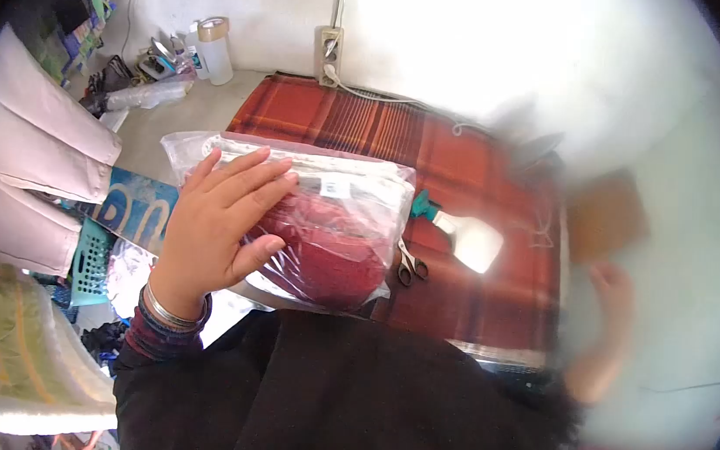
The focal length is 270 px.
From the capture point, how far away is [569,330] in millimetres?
537

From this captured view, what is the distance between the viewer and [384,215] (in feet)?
0.763

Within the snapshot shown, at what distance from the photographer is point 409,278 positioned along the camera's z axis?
0.547 m

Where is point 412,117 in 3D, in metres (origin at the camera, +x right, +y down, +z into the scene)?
(0.153, -0.317, 0.731)

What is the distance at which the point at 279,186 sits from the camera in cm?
21.3

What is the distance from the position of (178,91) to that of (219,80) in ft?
0.544

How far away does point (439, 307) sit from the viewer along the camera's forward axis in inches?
20.85

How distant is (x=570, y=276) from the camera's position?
0.607 meters

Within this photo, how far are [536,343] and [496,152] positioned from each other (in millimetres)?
539

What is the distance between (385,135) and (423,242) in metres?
0.315

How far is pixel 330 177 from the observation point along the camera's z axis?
0.244 metres

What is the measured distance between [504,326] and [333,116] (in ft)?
2.263

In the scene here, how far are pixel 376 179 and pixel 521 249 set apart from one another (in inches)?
20.89

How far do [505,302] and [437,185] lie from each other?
33.2cm

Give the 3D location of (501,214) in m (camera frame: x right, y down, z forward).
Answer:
(0.364, -0.030, 0.624)

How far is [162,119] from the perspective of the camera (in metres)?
0.673

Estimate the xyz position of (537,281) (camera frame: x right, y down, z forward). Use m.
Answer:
(0.455, 0.136, 0.565)

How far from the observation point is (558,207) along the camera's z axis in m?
0.650
